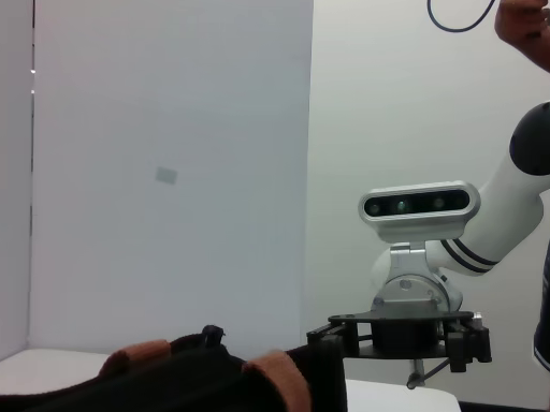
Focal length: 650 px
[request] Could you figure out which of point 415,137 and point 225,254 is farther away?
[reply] Point 415,137.
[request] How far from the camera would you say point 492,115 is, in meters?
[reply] Approx. 2.06 meters.
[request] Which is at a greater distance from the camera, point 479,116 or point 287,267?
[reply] Point 479,116.
